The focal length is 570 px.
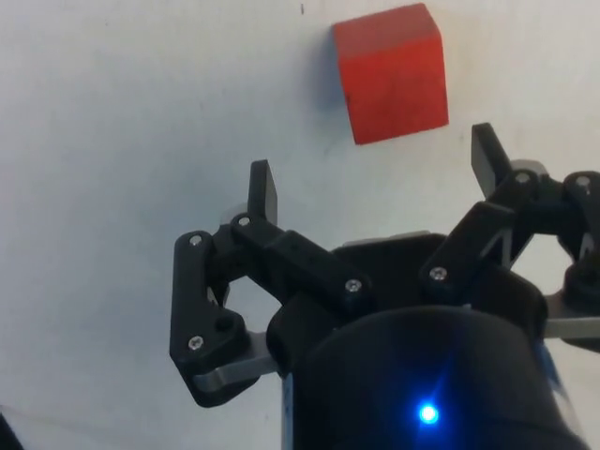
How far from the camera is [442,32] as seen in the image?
0.318 m

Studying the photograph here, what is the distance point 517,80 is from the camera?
33.6 cm

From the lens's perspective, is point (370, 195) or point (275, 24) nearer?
point (275, 24)

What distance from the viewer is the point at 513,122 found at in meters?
0.353

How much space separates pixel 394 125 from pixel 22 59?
21.1 cm

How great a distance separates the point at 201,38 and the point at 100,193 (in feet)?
0.421

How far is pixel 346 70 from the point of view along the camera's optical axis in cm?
27.7

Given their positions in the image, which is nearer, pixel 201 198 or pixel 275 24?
pixel 275 24

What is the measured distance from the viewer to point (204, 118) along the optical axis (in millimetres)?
347

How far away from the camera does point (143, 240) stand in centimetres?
40.5

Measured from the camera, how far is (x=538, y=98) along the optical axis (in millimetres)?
344

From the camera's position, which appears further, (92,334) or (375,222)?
(92,334)

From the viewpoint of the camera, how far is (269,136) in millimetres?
355

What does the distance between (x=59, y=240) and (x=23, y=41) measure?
0.142m

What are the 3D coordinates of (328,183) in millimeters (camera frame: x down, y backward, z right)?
(-34, -378, 18)

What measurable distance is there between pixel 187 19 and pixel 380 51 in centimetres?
11.1

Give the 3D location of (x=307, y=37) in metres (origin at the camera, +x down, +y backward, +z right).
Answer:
(-0.109, -0.318, 0.003)

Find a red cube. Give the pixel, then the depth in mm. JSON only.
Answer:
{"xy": [390, 72], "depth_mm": 278}
